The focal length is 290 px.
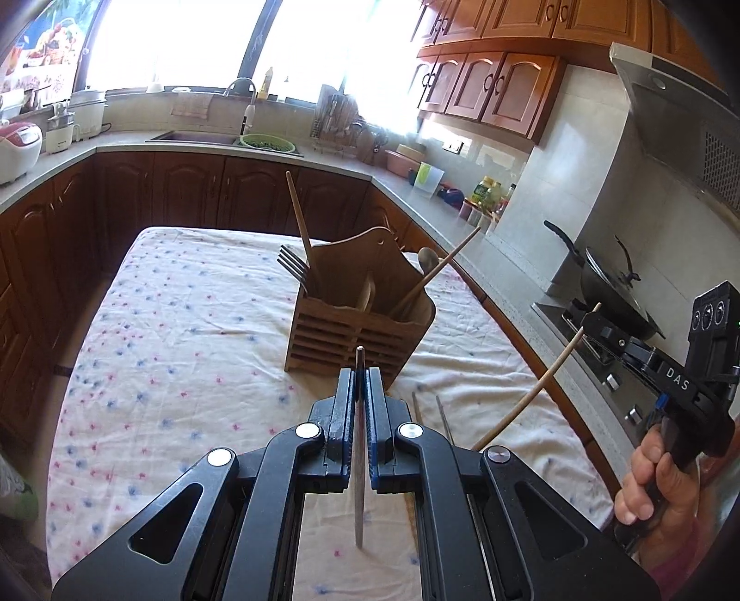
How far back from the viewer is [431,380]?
41.0 cm

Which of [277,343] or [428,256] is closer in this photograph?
[428,256]

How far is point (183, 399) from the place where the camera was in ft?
0.844

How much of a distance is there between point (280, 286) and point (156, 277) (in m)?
0.219

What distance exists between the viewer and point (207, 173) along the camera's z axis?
1.077 m

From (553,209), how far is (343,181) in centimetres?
95.5

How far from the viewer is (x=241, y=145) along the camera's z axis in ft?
3.837

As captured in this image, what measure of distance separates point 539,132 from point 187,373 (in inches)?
48.62

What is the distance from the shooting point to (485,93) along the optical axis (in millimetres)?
921

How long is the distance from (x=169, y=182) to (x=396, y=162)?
1.302m

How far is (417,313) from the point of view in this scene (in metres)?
0.329

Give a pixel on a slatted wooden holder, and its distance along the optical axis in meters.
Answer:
(356, 315), 0.294 meters

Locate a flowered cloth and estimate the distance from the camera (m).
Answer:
(175, 323), 0.332 m

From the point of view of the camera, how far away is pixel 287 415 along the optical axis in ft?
0.962

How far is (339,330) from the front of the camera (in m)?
0.307

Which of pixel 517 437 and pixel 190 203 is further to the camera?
pixel 190 203

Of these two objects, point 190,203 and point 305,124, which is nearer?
point 190,203

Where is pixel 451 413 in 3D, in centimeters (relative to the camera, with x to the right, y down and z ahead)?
(13.6, 15.6, 36.8)

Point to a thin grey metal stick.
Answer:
(360, 462)

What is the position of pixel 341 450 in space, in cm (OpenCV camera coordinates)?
(-0.4, 4.2, 7.3)
